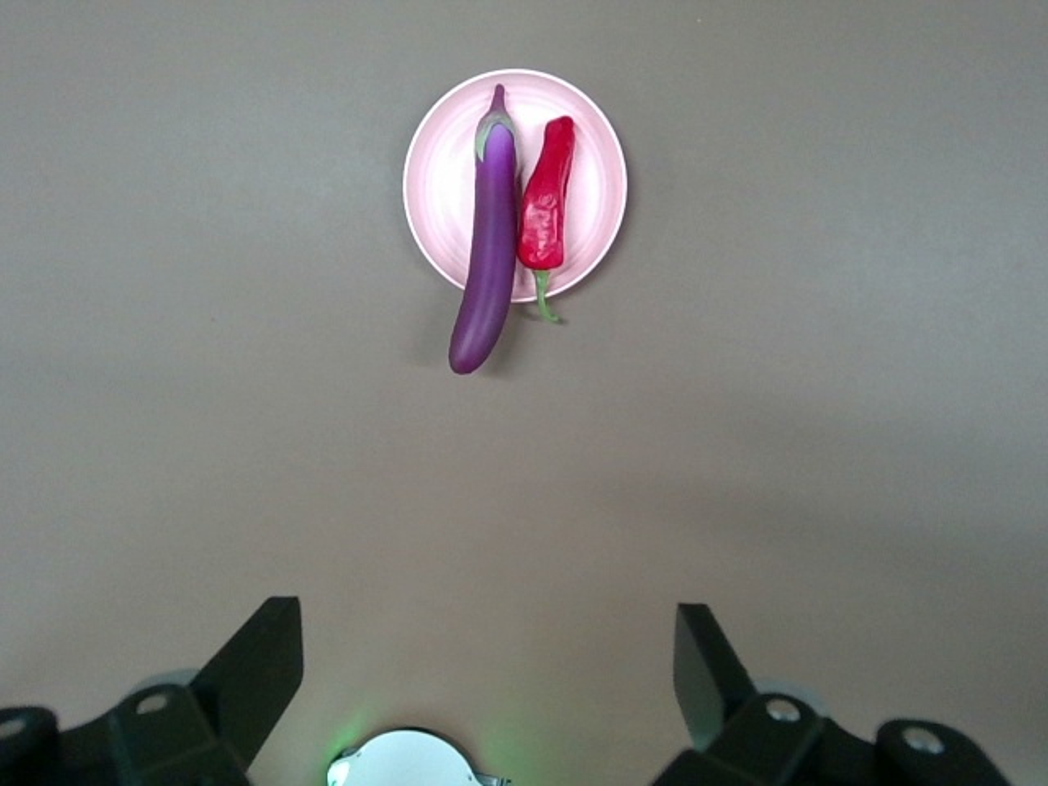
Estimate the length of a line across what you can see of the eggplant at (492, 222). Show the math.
Actual span ≈ 22.3 cm
Endpoints: (475, 369), (506, 112)
Apparent span = √((506 - 475)² + (369 - 112)²) = 259 px
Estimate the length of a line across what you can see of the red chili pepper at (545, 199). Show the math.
Actual span ≈ 14.8 cm
Endpoints: (537, 293), (552, 121)
Apparent span = √((552 - 537)² + (293 - 121)²) = 173 px
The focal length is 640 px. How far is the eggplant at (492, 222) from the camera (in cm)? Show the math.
Distance from the camera = focal length × actual span / apparent span = 640 × 22.3 / 259 = 55.1 cm
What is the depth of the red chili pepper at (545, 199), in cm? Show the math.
Distance from the camera = focal length × actual span / apparent span = 640 × 14.8 / 173 = 54.8 cm
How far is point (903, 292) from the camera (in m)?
0.579
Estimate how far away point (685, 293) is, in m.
0.592
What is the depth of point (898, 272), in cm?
57.6
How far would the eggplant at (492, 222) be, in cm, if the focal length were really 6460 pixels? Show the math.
Distance from the camera = focal length × actual span / apparent span = 6460 × 22.3 / 259 = 556.2 cm
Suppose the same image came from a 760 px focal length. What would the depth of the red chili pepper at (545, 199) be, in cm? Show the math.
Distance from the camera = focal length × actual span / apparent span = 760 × 14.8 / 173 = 65.0 cm
